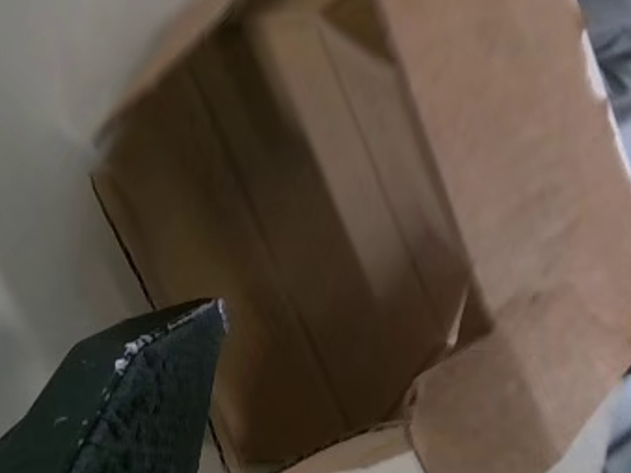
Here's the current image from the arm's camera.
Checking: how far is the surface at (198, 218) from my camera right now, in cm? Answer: 13.4 cm
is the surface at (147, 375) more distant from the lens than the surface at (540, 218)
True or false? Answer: false
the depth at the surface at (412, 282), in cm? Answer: 12.0 cm
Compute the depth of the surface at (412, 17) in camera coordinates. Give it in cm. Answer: 10.9 cm
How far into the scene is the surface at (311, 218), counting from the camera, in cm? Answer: 12.5 cm
